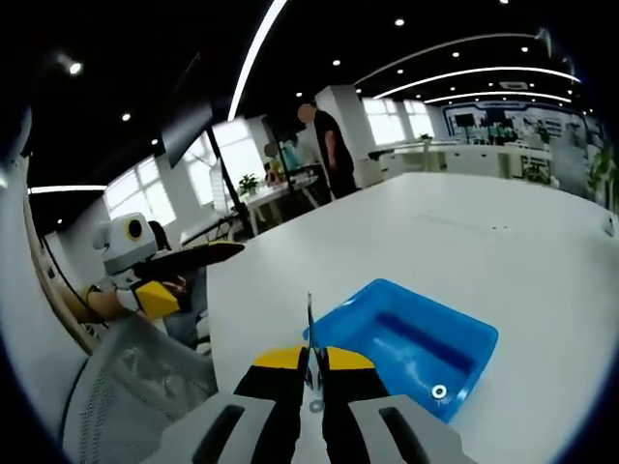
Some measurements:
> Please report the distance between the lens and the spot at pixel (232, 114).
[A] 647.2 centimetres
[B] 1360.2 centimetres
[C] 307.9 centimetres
[C] 307.9 centimetres
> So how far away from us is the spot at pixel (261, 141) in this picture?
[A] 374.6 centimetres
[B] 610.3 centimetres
[A] 374.6 centimetres
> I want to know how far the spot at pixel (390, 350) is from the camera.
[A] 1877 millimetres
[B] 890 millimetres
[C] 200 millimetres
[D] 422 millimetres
[C] 200 millimetres
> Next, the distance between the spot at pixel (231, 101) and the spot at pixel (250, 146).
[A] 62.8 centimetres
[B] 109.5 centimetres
[B] 109.5 centimetres
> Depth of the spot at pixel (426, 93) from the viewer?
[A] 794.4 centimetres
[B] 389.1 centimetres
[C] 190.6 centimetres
[B] 389.1 centimetres
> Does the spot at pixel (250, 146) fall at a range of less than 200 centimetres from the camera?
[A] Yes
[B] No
[B] No
